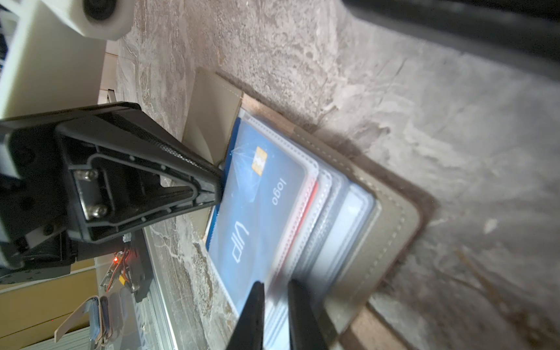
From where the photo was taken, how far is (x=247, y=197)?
10.8 cm

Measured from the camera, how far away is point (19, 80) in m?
0.10

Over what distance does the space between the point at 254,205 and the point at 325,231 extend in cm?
3.8

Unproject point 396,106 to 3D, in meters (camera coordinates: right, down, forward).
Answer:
(0.039, -0.021, 0.072)

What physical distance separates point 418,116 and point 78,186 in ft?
0.52

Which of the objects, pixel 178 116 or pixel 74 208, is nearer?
pixel 74 208

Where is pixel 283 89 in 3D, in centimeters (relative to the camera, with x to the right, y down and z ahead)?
(0.1, -4.0, 10.8)

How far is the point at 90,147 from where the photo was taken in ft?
0.36

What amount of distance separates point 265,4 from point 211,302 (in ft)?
0.63

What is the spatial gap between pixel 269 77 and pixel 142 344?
381mm

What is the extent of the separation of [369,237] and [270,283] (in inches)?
1.94

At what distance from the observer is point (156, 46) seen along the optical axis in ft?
0.78

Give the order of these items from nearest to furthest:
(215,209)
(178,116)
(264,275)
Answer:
(264,275), (215,209), (178,116)

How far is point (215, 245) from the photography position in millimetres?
133

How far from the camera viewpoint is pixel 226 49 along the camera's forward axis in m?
0.14

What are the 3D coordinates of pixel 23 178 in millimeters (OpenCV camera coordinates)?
(-114, 1, 95)

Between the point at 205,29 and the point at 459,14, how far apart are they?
0.17 meters

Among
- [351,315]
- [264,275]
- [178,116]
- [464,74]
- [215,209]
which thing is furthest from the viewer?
[178,116]

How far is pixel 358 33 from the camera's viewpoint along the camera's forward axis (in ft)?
0.26

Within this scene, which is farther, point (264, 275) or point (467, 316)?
point (264, 275)

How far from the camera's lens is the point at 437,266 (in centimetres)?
6.7

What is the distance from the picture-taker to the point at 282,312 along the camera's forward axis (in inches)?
3.83
